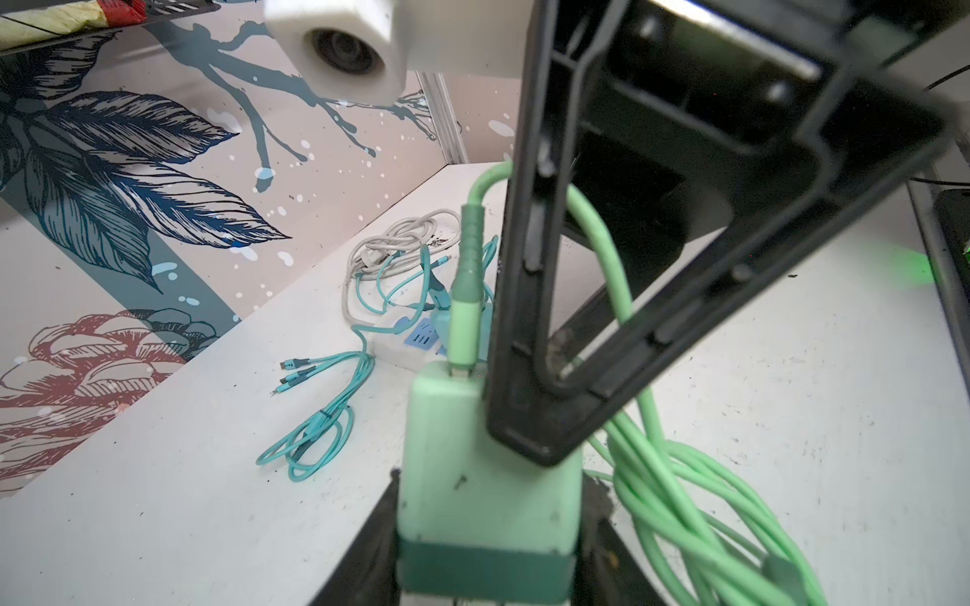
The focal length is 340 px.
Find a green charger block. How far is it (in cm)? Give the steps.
Pixel: (486, 510)
Opposite edges: (401, 475), (580, 491)
Apparent span = sqrt((580 - 401)^2 + (491 - 475)^2) = 180 px
Real span: about 3.8 cm
Distance = focal length * real span / apparent span = 340 * 3.8 / 180 = 7.2 cm
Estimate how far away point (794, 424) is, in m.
0.206
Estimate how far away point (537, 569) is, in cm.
7.0
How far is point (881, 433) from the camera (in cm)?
19.1
